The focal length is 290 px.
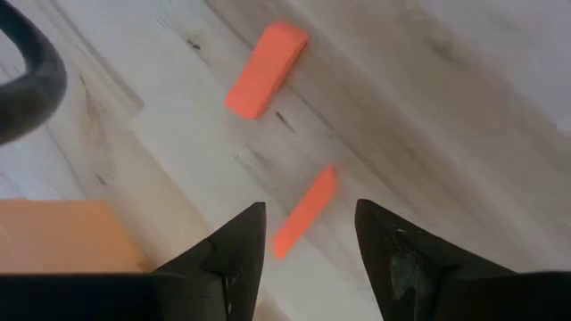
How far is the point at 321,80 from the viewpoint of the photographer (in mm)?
164

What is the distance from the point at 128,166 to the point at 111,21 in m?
0.10

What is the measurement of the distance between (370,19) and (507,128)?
9.0cm

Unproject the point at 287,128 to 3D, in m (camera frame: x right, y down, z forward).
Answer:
(0.000, -0.020, 0.170)

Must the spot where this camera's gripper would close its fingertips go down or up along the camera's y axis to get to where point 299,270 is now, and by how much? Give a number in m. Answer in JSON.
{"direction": "down", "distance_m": 0.044}

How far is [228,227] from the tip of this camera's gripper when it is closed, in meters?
0.04

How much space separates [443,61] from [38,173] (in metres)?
0.29

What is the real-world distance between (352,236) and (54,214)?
0.18 meters

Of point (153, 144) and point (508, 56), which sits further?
point (153, 144)

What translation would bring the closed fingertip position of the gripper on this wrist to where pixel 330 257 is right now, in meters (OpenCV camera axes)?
(0.015, 0.035, 0.056)

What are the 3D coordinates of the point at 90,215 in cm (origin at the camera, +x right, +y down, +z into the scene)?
(-13.1, 3.5, 19.1)

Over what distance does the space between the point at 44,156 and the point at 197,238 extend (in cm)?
14.4

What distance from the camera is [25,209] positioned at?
16.0 cm

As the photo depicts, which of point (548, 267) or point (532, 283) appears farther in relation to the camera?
point (548, 267)

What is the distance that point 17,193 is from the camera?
0.23 m

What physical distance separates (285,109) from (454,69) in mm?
92

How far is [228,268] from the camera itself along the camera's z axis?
6.0cm

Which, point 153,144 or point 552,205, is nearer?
point 552,205

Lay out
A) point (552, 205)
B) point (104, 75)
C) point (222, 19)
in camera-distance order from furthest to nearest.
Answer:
1. point (104, 75)
2. point (222, 19)
3. point (552, 205)

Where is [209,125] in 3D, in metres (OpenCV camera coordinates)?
(-0.050, -0.024, 0.183)

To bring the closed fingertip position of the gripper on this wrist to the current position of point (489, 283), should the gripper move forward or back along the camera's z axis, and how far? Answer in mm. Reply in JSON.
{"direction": "back", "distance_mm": 64}

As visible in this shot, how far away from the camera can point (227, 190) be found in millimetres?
181

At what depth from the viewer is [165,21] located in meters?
0.19

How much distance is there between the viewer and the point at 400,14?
0.502ft

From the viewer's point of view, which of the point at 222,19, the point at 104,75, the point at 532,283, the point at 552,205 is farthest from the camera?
the point at 104,75

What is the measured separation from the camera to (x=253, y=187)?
0.18 metres

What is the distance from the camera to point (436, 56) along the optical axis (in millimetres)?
149
